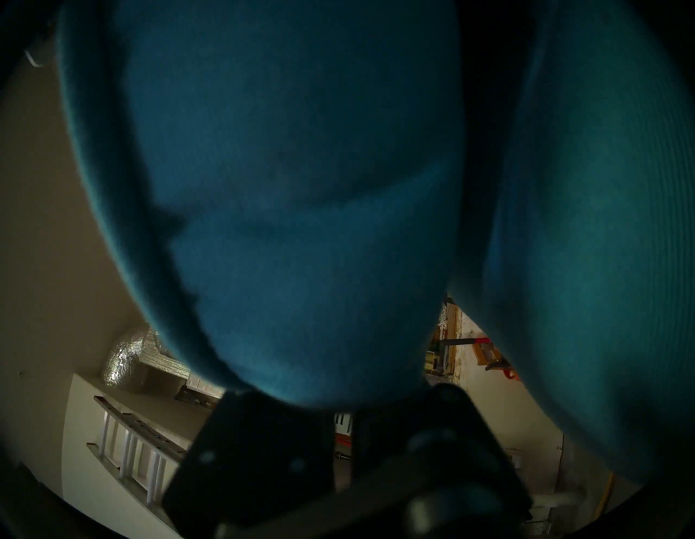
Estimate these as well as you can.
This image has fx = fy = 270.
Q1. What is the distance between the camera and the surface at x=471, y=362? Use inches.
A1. 48.8 in

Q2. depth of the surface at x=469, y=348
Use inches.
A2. 49.9 in

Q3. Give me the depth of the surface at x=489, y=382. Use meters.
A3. 1.178 m

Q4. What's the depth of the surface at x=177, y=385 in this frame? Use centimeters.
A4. 219.2 cm

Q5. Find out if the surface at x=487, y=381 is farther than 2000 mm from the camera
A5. No

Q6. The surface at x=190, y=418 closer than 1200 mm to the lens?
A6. No

